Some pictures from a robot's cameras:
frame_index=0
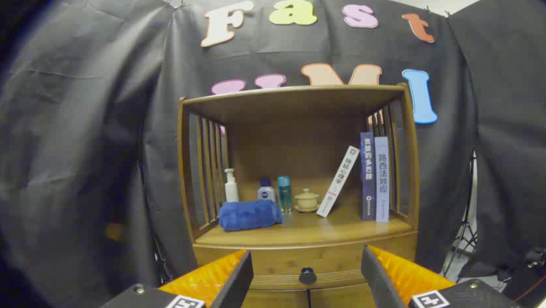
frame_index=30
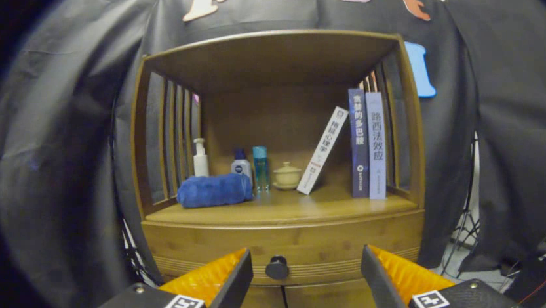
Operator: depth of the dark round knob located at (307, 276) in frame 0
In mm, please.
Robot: 375mm
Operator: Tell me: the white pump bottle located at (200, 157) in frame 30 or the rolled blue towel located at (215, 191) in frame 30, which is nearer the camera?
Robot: the rolled blue towel
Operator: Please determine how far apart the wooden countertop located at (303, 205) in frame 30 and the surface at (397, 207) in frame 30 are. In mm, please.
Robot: 184mm
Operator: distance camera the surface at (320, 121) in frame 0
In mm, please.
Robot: 769mm
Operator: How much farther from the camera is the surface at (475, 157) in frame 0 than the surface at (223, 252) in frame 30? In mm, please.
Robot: 441mm
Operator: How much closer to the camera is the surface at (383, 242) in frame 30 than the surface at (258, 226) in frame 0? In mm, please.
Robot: 236mm
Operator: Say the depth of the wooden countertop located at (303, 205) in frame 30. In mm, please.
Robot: 411mm
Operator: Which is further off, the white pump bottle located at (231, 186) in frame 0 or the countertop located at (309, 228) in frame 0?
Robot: the white pump bottle
